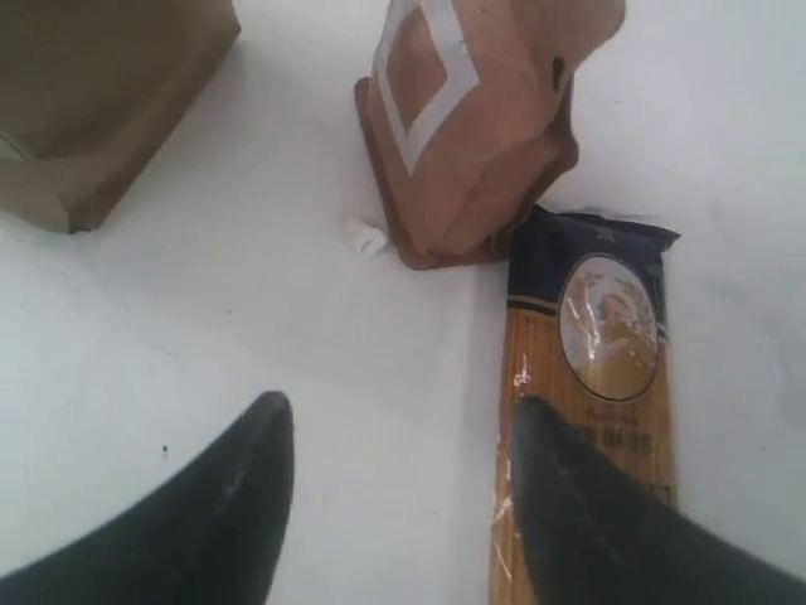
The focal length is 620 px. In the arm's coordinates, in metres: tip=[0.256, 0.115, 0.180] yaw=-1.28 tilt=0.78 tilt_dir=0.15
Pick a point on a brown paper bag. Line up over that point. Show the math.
Brown paper bag: pixel (102, 74)
Spot straight below the gripper: (338, 500)
Gap right in the image ~ -0.107 m
Gap up in the image ~ 0.153 m
Image right, in the arm's axes = (cos(yaw), sin(yaw)) = (cos(-1.28), sin(-1.28)) = (0.287, -0.958)
Image up, in the arm's axes = (-sin(yaw), cos(yaw)) = (0.958, 0.287)
Move = gap right * image right + gap up * image up = -0.107 * (0.287, -0.958) + 0.153 * (0.958, 0.287) = (0.116, 0.146) m
New position = tip + move = (0.256, 0.115) + (0.116, 0.146) = (0.372, 0.261) m
Length of the move = sqrt(0.116**2 + 0.146**2) = 0.186 m
Lined up already (within 0.02 m)? 0.186 >= 0.02, so no
